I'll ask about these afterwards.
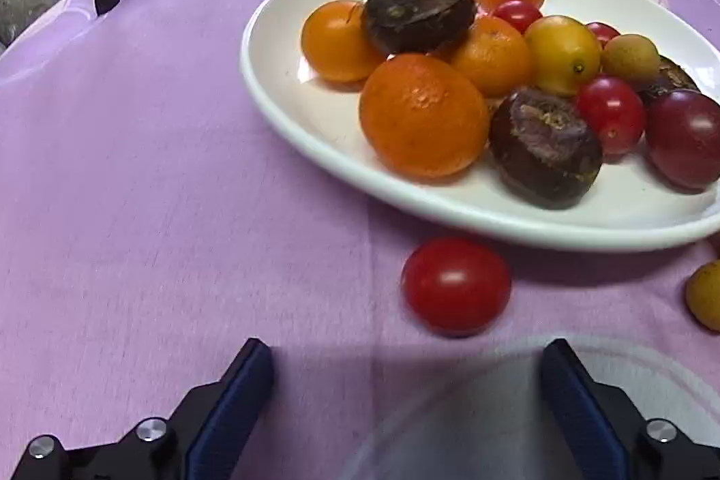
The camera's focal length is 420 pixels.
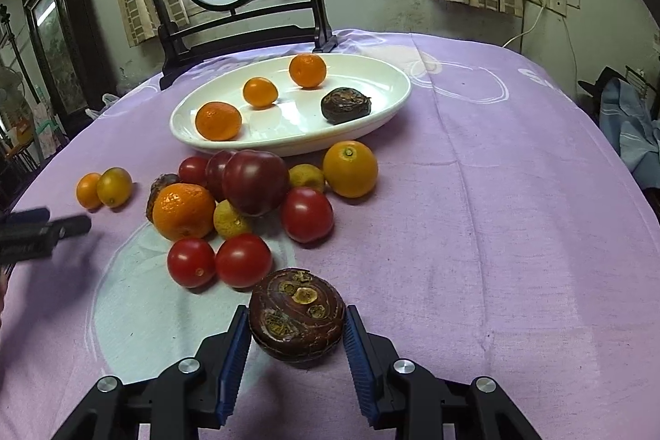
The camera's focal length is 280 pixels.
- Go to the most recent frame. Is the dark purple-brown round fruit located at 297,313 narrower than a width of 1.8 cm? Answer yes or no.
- no
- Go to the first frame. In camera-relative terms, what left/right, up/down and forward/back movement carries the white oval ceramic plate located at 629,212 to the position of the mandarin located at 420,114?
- left 7.9 cm, up 2.8 cm, back 1.7 cm
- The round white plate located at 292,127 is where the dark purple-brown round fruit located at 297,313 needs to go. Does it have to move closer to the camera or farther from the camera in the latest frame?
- farther
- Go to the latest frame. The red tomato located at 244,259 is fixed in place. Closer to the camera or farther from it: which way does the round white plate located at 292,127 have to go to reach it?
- closer
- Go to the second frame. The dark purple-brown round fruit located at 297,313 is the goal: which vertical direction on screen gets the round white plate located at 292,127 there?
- down
